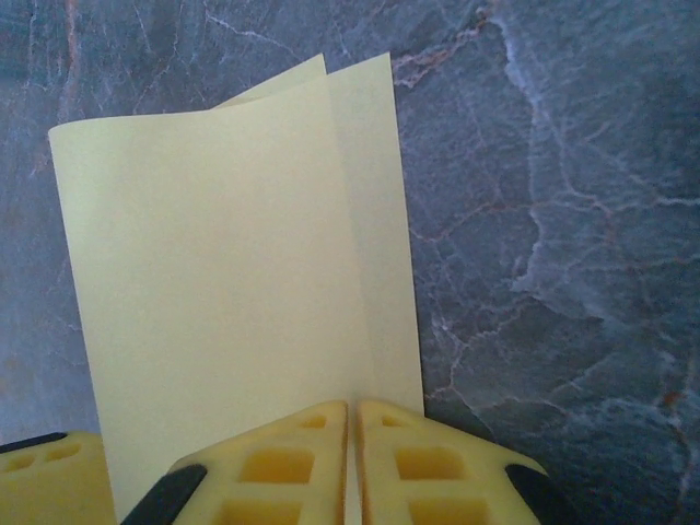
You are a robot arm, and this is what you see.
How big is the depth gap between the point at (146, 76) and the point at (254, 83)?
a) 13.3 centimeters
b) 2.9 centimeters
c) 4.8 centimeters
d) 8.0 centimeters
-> b
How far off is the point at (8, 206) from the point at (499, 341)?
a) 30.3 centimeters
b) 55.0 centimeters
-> a
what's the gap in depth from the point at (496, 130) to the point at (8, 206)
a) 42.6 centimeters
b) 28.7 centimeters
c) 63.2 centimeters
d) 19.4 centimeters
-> d
